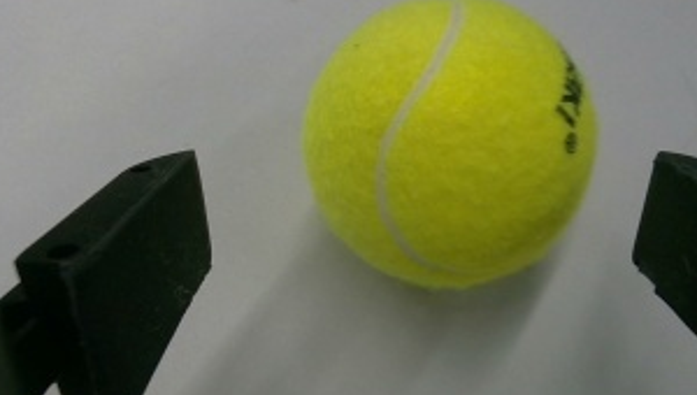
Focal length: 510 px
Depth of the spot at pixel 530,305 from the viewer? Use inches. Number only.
5.3
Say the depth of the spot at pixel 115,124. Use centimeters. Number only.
16.4
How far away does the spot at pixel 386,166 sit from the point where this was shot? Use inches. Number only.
3.8
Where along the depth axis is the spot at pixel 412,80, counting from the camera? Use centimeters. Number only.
9.3
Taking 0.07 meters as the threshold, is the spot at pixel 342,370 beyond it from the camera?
yes
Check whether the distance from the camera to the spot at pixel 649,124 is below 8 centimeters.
no
